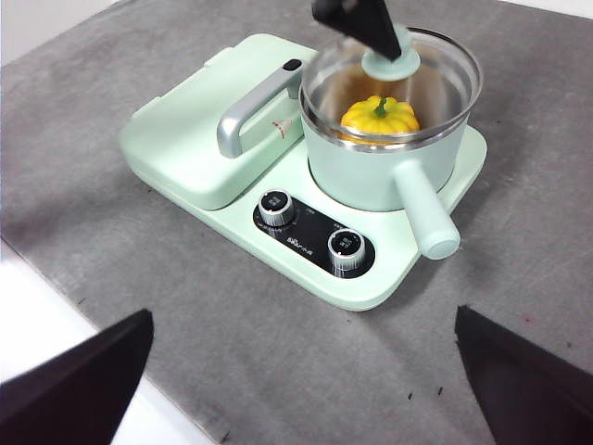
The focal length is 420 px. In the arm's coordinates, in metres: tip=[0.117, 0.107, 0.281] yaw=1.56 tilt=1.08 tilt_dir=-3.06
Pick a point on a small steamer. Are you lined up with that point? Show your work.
Small steamer: at (370, 171)
Where the gripper would land if lowered vertically: below the picture
Gap right in the picture ≈ 0.034 m
Gap up in the picture ≈ 0.210 m
Picture right, in the arm's axes = (cos(yaw), sin(yaw)) = (cos(1.56), sin(1.56)) = (0.011, 1.000)
Picture up, in the arm's axes = (-sin(yaw), cos(yaw)) = (-1.000, 0.011)
Move = gap right · picture right + gap up · picture up = 0.034 · (0.011, 1.000) + 0.210 · (-1.000, 0.011) = (-0.210, 0.036) m
Target = tip + move = (0.117, 0.107) + (-0.210, 0.036) = (-0.093, 0.143) m
Length of the move = √((-0.210)² + 0.036²) = 0.213 m
Lined up (within 0.02 m)? 0.213 ≥ 0.02, so no
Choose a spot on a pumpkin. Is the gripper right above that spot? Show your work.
Pumpkin: at (380, 115)
Where the gripper would land if lowered vertically: below the picture
Gap right in the picture ≈ 0.051 m
Gap up in the picture ≈ 0.292 m
Picture right, in the arm's axes = (cos(yaw), sin(yaw)) = (cos(1.56), sin(1.56)) = (0.011, 1.000)
Picture up, in the arm's axes = (-sin(yaw), cos(yaw)) = (-1.000, 0.011)
Move = gap right · picture right + gap up · picture up = 0.051 · (0.011, 1.000) + 0.292 · (-1.000, 0.011) = (-0.291, 0.054) m
Target = tip + move = (0.117, 0.107) + (-0.291, 0.054) = (-0.174, 0.161) m
Length of the move = √((-0.291)² + 0.054²) = 0.296 m
Lined up (within 0.02 m)? 0.296 ≥ 0.02, so no
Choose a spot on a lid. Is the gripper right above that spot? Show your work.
Lid: at (435, 65)
Where the gripper would land if lowered vertically: below the picture
Gap right in the picture ≈ 0.104 m
Gap up in the picture ≈ 0.309 m
Picture right, in the arm's axes = (cos(yaw), sin(yaw)) = (cos(1.56), sin(1.56)) = (0.011, 1.000)
Picture up, in the arm's axes = (-sin(yaw), cos(yaw)) = (-1.000, 0.011)
Move = gap right · picture right + gap up · picture up = 0.104 · (0.011, 1.000) + 0.309 · (-1.000, 0.011) = (-0.308, 0.107) m
Target = tip + move = (0.117, 0.107) + (-0.308, 0.107) = (-0.191, 0.214) m
Length of the move = √((-0.308)² + 0.107²) = 0.326 m
Lined up (within 0.02 m)? 0.326 ≥ 0.02, so no
